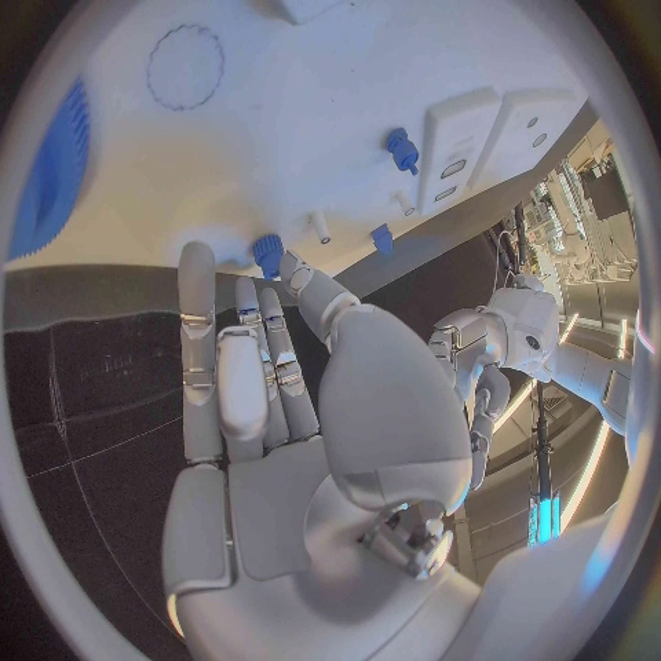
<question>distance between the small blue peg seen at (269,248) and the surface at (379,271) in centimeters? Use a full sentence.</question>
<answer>From the small blue peg seen at (269,248) to the surface at (379,271) it is 33.4 cm.</answer>
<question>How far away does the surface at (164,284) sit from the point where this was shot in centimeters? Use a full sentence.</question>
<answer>As far as I can tell, the surface at (164,284) is 10.6 cm from the camera.</answer>
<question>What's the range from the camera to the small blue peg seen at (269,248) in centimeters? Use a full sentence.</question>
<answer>The distance from the camera to the small blue peg seen at (269,248) is 11.8 cm.</answer>
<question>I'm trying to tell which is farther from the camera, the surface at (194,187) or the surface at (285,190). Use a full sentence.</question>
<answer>In this photo, of the surface at (194,187) and the surface at (285,190), the more distant one is the surface at (285,190).</answer>
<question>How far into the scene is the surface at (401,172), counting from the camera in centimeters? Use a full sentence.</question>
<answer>The distance between the lens and the surface at (401,172) is 11.1 cm.</answer>
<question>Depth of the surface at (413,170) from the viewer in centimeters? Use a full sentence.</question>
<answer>Measured from the camera, the surface at (413,170) is 8.1 cm away.</answer>
